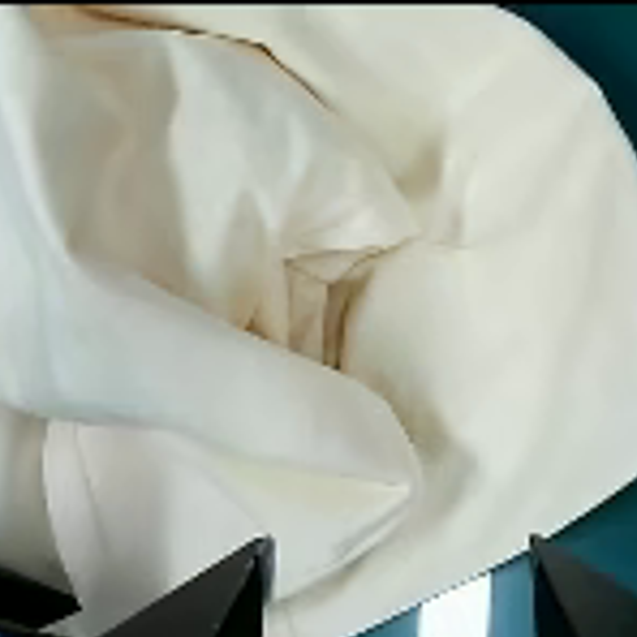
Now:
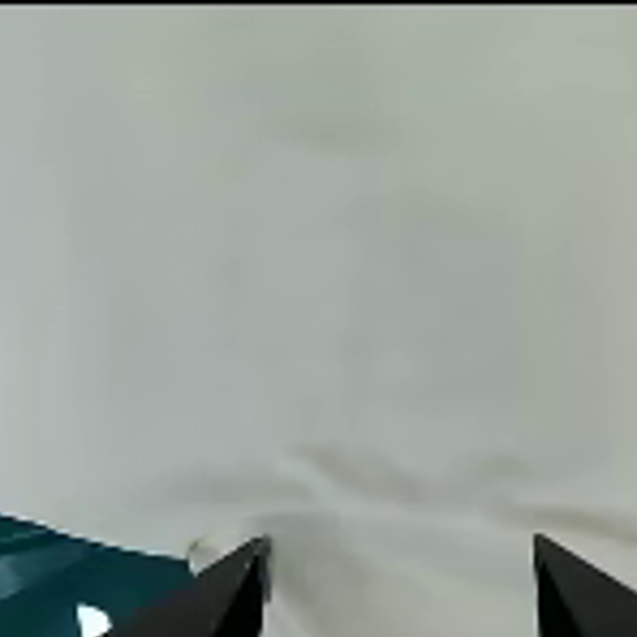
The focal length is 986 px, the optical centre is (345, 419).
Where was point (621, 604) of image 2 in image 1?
on the gripper
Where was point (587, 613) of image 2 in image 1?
on the gripper
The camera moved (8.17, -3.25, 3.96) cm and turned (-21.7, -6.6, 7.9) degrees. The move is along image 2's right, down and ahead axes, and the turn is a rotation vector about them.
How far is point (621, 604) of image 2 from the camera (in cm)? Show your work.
Same point in image 1: it moves with the camera, so can't triangulate
Depth by eye ~ 13.4 cm
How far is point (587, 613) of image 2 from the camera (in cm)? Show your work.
Same point in image 1: it moves with the camera, so can't triangulate
Depth by eye ~ 13.3 cm
